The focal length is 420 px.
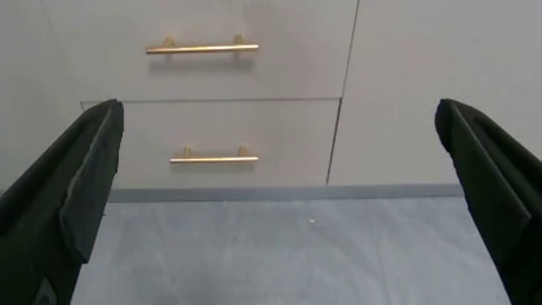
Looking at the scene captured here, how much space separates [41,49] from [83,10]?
0.100 meters

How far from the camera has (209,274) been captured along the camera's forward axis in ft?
2.695

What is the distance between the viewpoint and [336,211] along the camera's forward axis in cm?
92.6

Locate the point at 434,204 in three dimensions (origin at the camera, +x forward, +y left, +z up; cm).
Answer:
(94.7, -35.8, -11.4)

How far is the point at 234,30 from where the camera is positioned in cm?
56.4

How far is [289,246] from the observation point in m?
0.868

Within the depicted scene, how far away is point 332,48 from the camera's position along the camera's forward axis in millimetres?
594

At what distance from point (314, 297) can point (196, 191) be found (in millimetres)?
327

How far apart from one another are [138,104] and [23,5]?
21.1 centimetres

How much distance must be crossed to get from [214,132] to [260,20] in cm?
22.6

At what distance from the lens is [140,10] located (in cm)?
53.7

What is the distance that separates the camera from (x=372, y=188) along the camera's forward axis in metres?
0.929

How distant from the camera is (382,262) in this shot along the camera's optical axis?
84.6cm

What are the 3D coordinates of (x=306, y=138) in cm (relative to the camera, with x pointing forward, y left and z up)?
(72.8, -6.0, 2.4)

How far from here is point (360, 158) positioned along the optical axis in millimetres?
772

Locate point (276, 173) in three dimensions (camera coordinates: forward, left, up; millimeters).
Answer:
(795, -10, -39)

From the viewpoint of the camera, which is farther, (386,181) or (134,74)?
(386,181)

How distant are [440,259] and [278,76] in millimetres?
510

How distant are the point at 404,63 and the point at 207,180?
0.414 meters

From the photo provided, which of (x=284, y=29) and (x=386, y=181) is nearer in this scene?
(x=284, y=29)

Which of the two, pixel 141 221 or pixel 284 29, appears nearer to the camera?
pixel 284 29
